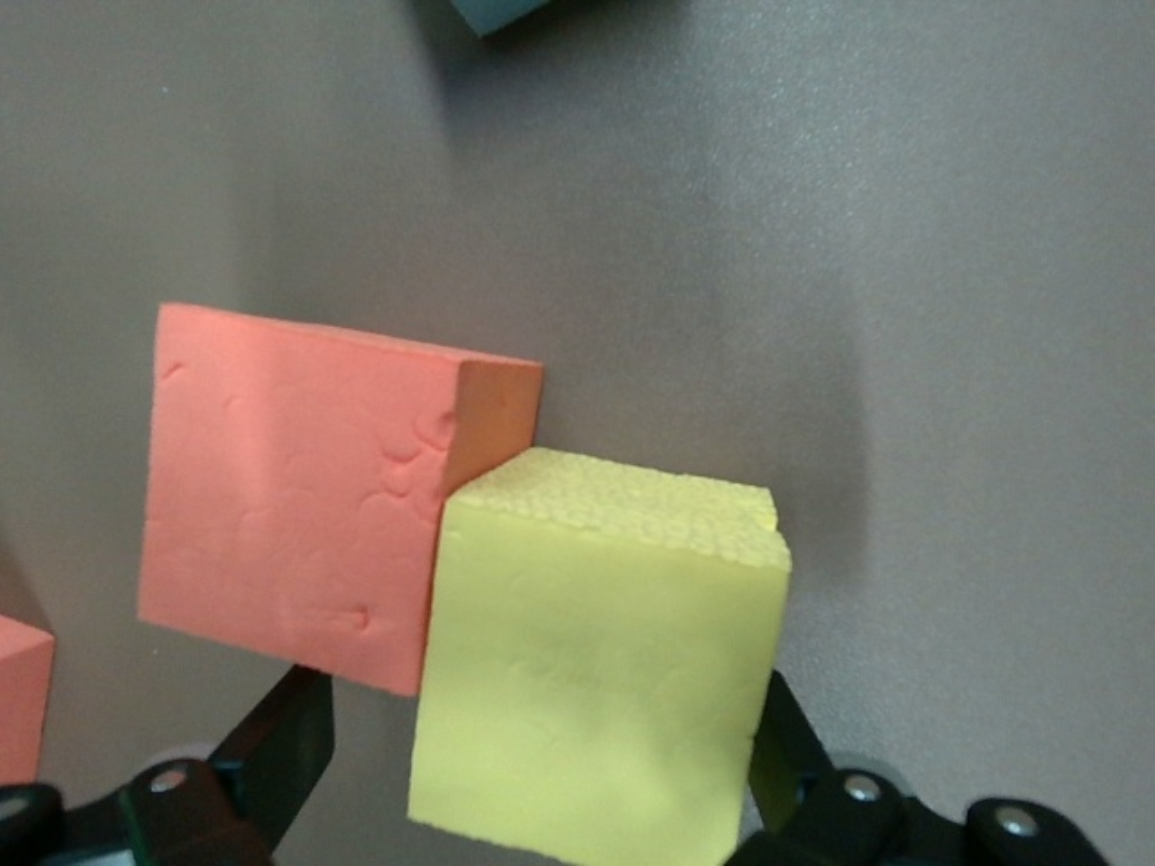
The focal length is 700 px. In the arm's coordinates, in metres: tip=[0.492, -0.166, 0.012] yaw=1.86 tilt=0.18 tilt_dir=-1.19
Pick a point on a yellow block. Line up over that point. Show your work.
Yellow block: pixel (596, 677)
Where the gripper would land: (539, 705)
Error right in the picture ~ 0.021 m
Error up in the picture ~ 0.027 m
Picture right, in the arm's axes = (cos(yaw), sin(yaw)) = (cos(1.86), sin(1.86)) = (-0.285, 0.958)
Picture up, in the arm's axes = (-sin(yaw), cos(yaw)) = (-0.958, -0.285)
Move = error right * picture right + error up * picture up = 0.021 * (-0.285, 0.958) + 0.027 * (-0.958, -0.285) = (-0.032, 0.012) m
New position = tip + move = (0.492, -0.166) + (-0.032, 0.012) = (0.460, -0.154) m
Distance to move = sqrt((-0.032)**2 + 0.012**2) = 0.034 m
Lined up to begin with (within 0.02 m)? 0.034 >= 0.02, so no
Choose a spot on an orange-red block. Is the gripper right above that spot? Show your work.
Orange-red block: pixel (318, 515)
Where the gripper would land: (539, 705)
Error right in the picture ~ -0.029 m
Error up in the picture ~ 0.053 m
Picture right, in the arm's axes = (cos(yaw), sin(yaw)) = (cos(1.86), sin(1.86)) = (-0.285, 0.958)
Picture up, in the arm's axes = (-sin(yaw), cos(yaw)) = (-0.958, -0.285)
Move = error right * picture right + error up * picture up = -0.029 * (-0.285, 0.958) + 0.053 * (-0.958, -0.285) = (-0.043, -0.043) m
New position = tip + move = (0.492, -0.166) + (-0.043, -0.043) = (0.449, -0.209) m
Distance to move = sqrt((-0.043)**2 + (-0.043)**2) = 0.061 m
Lined up (within 0.02 m)? 0.061 >= 0.02, so no
